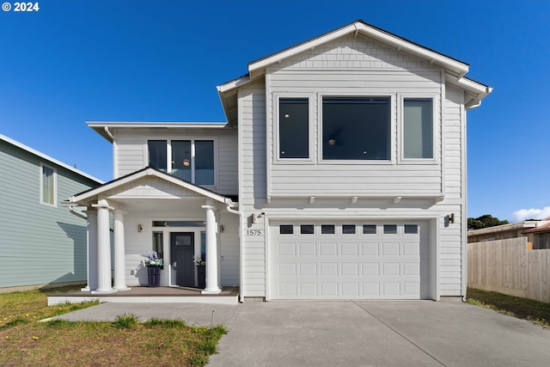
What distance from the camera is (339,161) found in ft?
23.3

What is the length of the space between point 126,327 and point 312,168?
5217 mm

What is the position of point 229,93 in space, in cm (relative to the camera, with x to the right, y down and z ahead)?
(-124, -248, 750)

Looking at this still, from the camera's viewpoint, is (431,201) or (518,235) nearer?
(431,201)

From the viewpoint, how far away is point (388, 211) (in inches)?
288

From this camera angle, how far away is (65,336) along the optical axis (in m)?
4.62

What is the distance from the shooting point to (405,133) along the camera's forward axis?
720cm

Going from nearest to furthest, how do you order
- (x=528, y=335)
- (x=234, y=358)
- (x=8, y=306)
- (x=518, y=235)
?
(x=234, y=358)
(x=528, y=335)
(x=8, y=306)
(x=518, y=235)

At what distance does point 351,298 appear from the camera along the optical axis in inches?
287

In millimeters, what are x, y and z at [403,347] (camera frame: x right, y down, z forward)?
(2004, 2561, 4254)

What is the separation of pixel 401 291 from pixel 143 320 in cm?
633

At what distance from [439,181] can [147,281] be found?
9040 millimetres

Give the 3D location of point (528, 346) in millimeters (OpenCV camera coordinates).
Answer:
(4060, 2611, 4359)

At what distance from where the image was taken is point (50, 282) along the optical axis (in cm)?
1051

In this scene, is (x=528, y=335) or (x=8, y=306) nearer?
(x=528, y=335)

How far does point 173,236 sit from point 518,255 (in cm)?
1038

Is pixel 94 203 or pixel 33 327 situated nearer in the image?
pixel 33 327

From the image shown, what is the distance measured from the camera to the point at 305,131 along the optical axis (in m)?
7.18

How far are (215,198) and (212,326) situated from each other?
3.09 meters

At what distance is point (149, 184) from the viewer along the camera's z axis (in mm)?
7070

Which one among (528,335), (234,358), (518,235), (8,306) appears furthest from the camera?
(518,235)

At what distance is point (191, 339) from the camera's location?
4.46 meters

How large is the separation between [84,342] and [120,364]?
1200 millimetres
